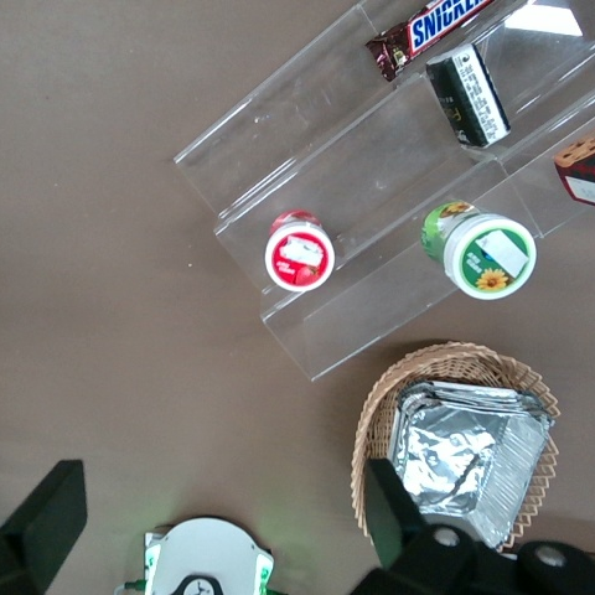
> Along the image's horizontal, which way should someone push the red canister to move it toward the green gum, left or right?
Right
> Is it true that the green gum is anywhere but the right half of the image?
No
> Would a leftward sideways sweep of the gripper, in the camera's view, be the direction that could clip the red canister?
No
